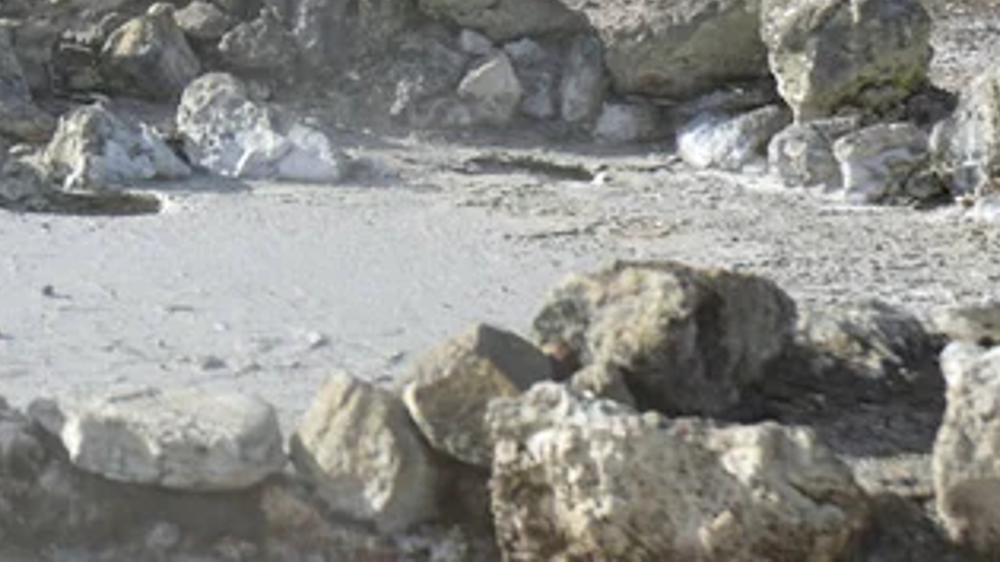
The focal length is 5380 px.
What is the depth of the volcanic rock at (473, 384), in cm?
698.0
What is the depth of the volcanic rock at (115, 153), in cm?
1030.5
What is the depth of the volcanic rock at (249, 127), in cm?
1044.5
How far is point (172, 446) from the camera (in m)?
6.863
